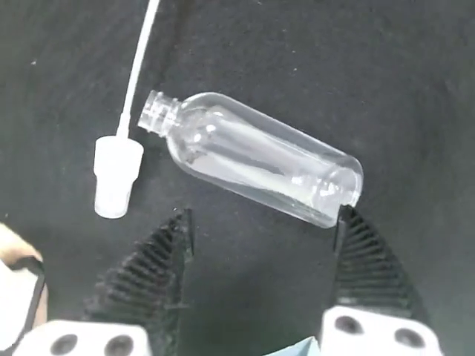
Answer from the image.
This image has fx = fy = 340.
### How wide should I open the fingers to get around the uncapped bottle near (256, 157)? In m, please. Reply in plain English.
The uncapped bottle near (256, 157) measures 0.049 meters across.

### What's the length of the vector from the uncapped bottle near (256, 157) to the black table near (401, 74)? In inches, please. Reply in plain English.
The uncapped bottle near (256, 157) and the black table near (401, 74) are 3.6 inches apart.

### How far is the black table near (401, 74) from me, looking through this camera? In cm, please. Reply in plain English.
The z-distance from the camera to the black table near (401, 74) is 18.7 centimeters.

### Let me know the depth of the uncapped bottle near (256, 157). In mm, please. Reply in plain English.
The distance between the lens and the uncapped bottle near (256, 157) is 193 millimeters.

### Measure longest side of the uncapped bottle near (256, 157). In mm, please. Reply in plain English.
Based on the photo, the length of the uncapped bottle near (256, 157) is estimated at 140 millimeters.

